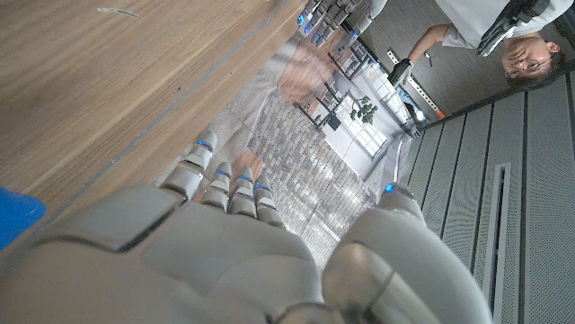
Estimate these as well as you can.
The z-distance from the camera to pixel (354,128) is 971 mm.
In the comparison between pixel (368,156) and pixel (420,103), the closer to the camera is pixel (368,156).
The distance from the camera to pixel (285,53) comes out to 869 mm.
The distance from the camera to pixel (474,18) comes out to 1054 mm.
